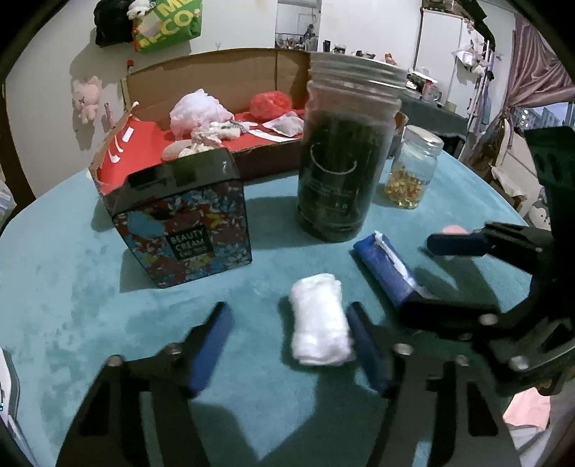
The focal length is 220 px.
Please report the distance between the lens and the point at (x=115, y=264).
Depth: 14 cm.
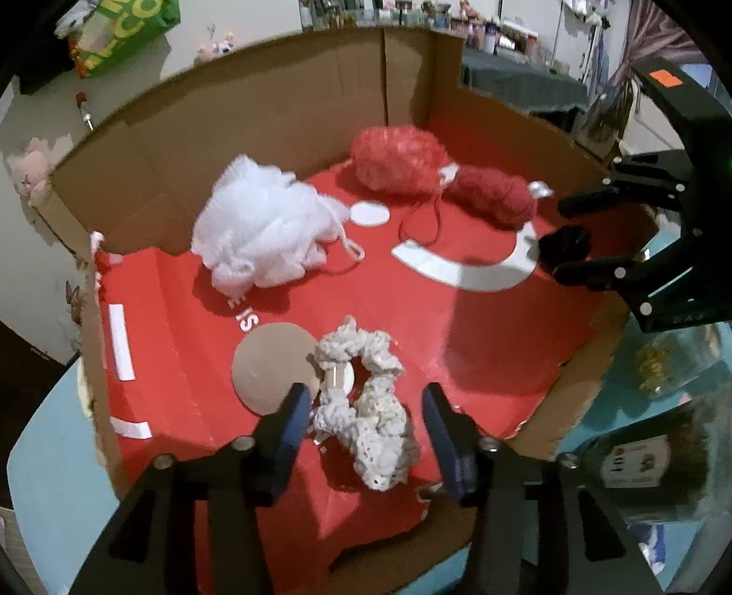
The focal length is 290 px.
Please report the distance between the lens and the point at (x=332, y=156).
Depth: 25 cm.
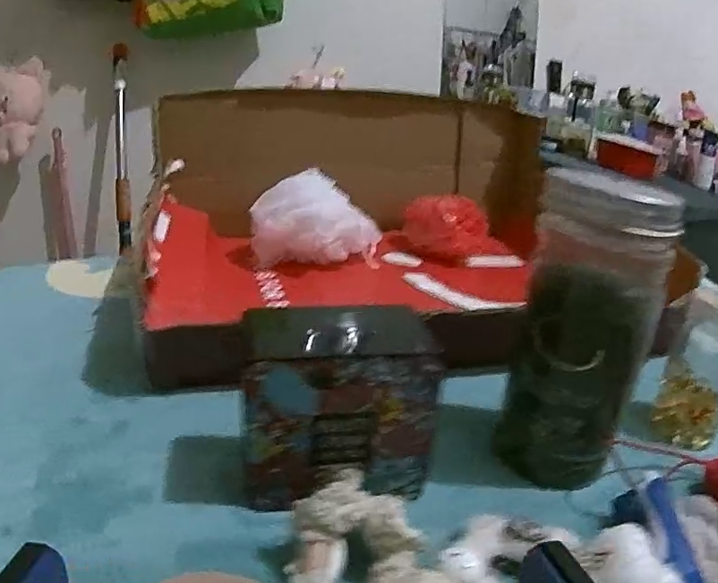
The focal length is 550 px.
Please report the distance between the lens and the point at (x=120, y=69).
Depth: 116 cm.
